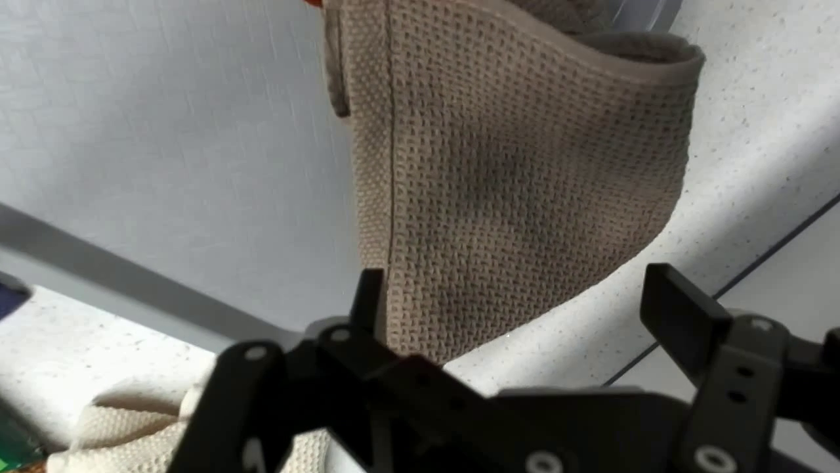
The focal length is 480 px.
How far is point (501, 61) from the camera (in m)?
0.176
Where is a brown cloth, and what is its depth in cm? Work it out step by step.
Position in the image: (517, 110)
Edges: (354, 181), (681, 181)
Apparent size = 681 - 354 = 327 px
True size ≈ 13.8 cm
Depth = focal length × true size / apparent size = 480 × 13.8 / 327 = 20.3 cm
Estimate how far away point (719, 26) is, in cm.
25.3
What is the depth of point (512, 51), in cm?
17.0
